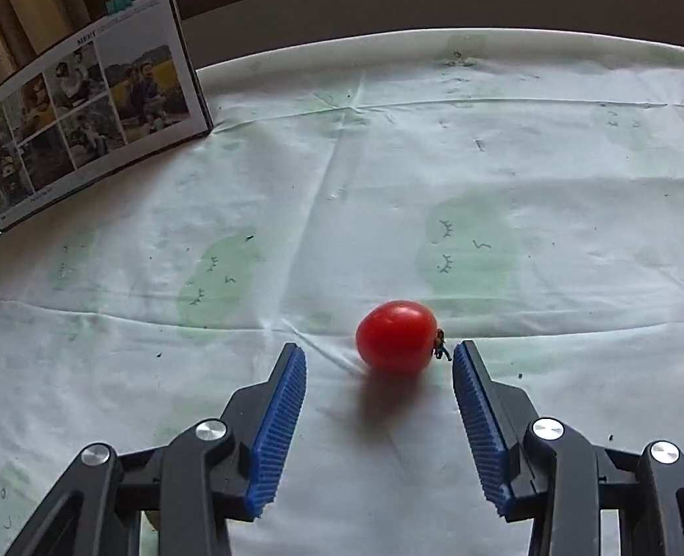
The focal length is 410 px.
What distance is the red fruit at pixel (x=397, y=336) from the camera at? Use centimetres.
Looks like 13.4 cm.
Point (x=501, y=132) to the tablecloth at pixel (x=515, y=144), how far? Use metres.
Around 0.016 m, point to point.
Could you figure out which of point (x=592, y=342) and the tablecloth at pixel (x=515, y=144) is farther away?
The farther one is the tablecloth at pixel (x=515, y=144).
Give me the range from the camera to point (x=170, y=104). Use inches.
I'd estimate 12.2 in.
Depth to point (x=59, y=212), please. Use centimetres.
Somewhere near 32.0 cm.
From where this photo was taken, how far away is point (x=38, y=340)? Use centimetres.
It's 21.0 cm away.
